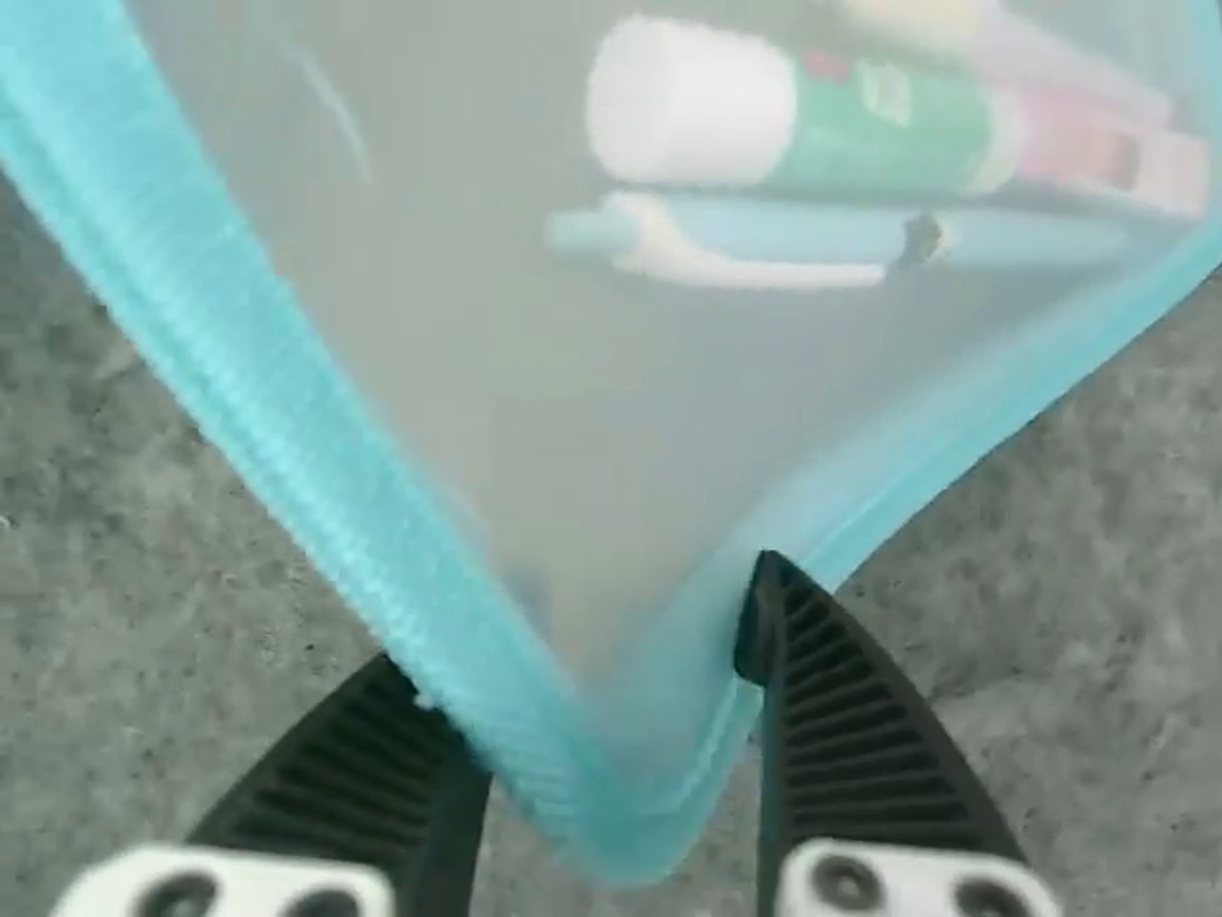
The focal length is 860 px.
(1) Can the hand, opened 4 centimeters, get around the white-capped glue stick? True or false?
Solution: True.
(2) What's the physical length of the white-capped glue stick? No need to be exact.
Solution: 8 centimeters.
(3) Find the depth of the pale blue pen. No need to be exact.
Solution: 17 centimeters.
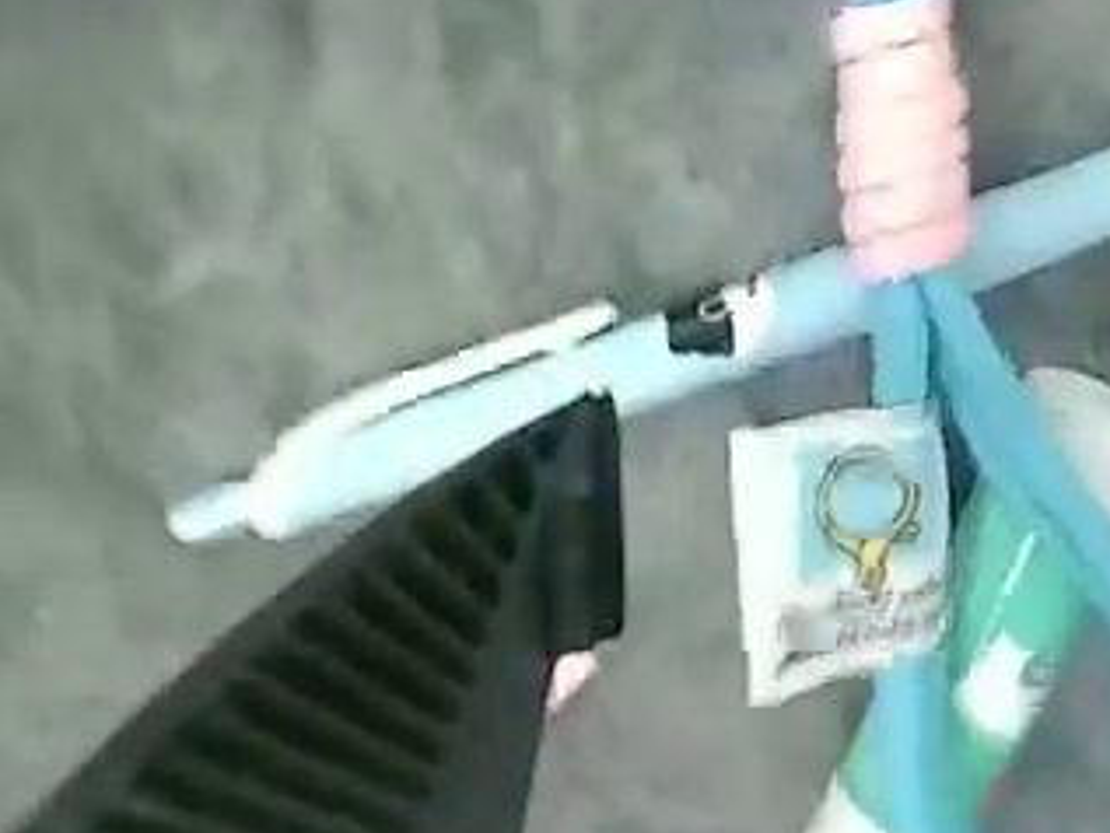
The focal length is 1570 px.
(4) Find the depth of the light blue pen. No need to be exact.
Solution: 19 centimeters.
